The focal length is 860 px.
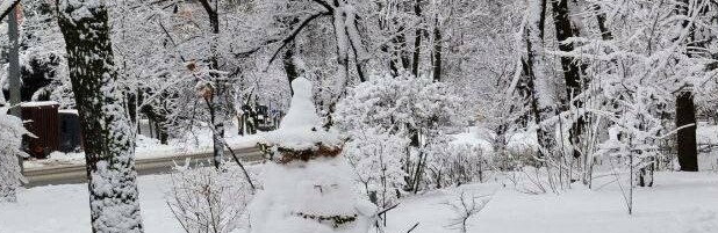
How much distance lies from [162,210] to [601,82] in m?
6.36

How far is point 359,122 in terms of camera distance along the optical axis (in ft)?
40.4

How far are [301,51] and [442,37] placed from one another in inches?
178

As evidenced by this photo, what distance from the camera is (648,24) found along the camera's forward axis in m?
7.90

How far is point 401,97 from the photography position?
1263cm

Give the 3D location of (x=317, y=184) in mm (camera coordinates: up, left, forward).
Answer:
(-238, 144, 2995)

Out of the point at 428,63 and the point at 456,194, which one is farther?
the point at 428,63

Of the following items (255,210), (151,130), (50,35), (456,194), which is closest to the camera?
(255,210)

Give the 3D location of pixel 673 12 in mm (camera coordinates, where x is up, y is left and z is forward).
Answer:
(1299, -3901, 10702)

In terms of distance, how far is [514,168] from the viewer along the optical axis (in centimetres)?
1525

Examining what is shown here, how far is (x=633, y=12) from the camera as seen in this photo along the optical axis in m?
10.00

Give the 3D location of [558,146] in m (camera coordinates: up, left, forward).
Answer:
(-0.42, -2.77, 11.96)

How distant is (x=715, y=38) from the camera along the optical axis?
41.0 ft

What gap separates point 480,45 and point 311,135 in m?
19.1

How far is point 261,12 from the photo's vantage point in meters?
16.6

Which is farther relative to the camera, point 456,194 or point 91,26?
point 456,194

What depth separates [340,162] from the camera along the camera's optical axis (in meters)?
3.11

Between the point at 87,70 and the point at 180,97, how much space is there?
11658mm

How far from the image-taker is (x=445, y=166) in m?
14.3

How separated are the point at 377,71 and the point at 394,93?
660 cm

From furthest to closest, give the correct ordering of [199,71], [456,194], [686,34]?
[199,71]
[456,194]
[686,34]

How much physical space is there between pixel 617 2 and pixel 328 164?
4.57 m

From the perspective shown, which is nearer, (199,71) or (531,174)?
(531,174)
